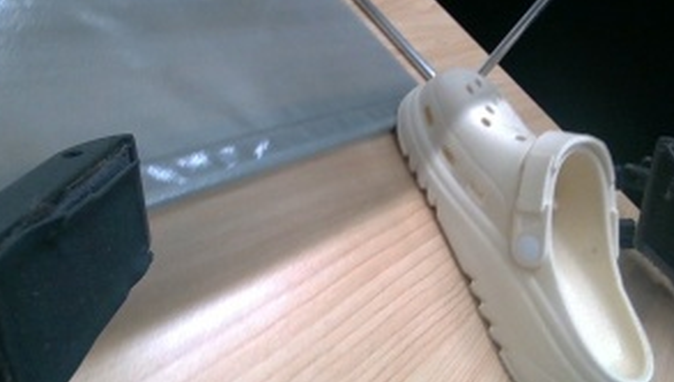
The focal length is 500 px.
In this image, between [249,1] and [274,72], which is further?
[249,1]

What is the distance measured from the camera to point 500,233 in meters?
0.320

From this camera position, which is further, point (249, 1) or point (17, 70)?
point (249, 1)

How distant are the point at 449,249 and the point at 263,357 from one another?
0.164m

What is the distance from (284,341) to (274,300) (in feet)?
0.073

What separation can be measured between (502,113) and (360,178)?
0.117 metres

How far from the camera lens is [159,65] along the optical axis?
32.7cm

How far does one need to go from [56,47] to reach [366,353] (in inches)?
9.94

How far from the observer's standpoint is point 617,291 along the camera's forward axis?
332 mm

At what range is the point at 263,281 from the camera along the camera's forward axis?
27.2 centimetres

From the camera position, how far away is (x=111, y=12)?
33.5 cm

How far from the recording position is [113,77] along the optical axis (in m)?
0.304

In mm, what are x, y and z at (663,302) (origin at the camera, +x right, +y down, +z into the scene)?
(303, 103, 453)

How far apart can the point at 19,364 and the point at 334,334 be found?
0.222 m

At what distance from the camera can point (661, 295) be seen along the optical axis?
45.9 cm

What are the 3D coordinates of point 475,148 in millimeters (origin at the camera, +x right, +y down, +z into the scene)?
(96, -30, 340)

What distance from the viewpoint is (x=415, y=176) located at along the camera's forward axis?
38.9 centimetres

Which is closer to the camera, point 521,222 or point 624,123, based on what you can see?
point 521,222

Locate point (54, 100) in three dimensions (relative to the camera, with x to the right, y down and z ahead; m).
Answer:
(-0.154, -0.050, 0.274)

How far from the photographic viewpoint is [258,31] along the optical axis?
0.406 meters

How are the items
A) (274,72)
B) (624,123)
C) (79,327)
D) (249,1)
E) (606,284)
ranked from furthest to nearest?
(624,123)
(249,1)
(274,72)
(606,284)
(79,327)

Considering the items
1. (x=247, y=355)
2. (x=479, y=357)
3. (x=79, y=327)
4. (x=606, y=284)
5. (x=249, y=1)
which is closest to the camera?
(x=79, y=327)

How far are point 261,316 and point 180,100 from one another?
0.148 metres
